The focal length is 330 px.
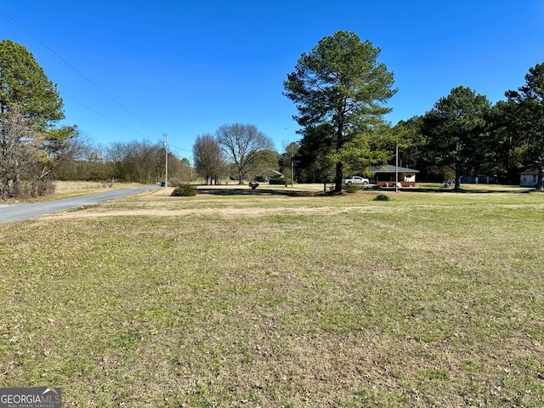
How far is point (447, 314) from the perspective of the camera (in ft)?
12.8

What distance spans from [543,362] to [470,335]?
0.61 m

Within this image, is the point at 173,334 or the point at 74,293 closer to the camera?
the point at 173,334

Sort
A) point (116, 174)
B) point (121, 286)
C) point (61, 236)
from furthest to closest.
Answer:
point (116, 174)
point (61, 236)
point (121, 286)

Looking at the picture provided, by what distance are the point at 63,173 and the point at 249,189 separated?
34.0 metres

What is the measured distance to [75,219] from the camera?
39.0 feet

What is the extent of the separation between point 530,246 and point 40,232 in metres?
12.4

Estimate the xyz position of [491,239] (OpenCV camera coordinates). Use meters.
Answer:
(5.69, 0.91, 8.59)

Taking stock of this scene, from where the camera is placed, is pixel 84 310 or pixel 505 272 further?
pixel 505 272

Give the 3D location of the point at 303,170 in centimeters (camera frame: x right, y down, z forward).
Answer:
(279, -302, 2978)

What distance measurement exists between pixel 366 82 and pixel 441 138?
57.1 feet

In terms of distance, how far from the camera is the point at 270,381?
8.63ft

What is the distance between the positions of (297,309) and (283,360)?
3.86 feet

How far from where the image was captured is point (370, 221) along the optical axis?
12.1 m

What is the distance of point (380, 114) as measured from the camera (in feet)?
91.5

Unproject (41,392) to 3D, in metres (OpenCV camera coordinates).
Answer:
(-1.73, 1.41, 2.48)

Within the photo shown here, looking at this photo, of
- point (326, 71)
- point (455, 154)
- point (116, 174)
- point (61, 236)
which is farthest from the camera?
point (116, 174)

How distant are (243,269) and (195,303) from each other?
5.39ft

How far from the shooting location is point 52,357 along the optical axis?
294 centimetres

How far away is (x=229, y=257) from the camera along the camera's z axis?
668 centimetres

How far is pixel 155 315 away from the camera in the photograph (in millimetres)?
3877

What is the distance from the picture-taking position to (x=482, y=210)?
16328 mm

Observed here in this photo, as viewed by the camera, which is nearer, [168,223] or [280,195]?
[168,223]
